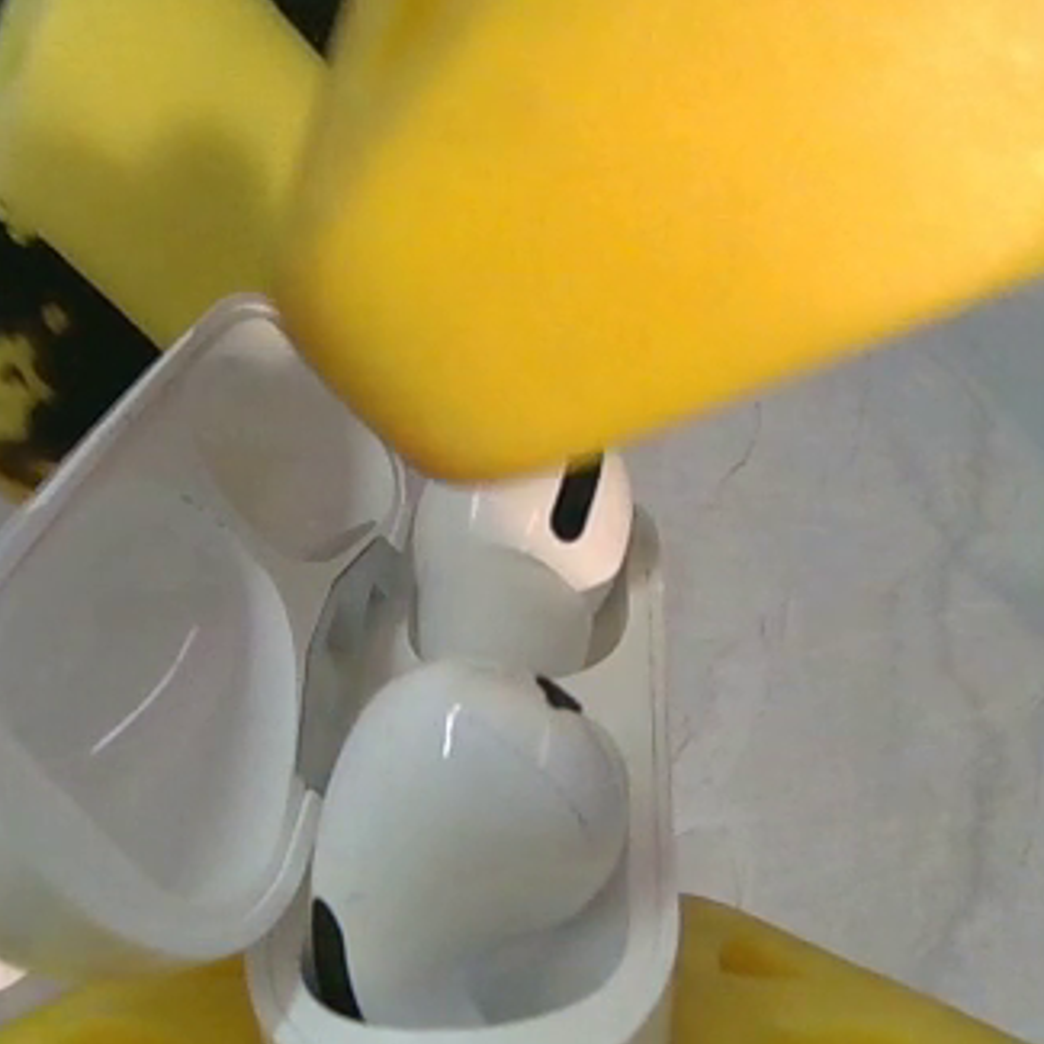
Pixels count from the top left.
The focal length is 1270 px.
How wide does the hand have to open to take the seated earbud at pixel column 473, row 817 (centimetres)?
1.4 cm
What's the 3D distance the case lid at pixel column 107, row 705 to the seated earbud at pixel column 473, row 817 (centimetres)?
1.8 cm
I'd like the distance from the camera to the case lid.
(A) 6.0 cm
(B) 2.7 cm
(A) 6.0 cm
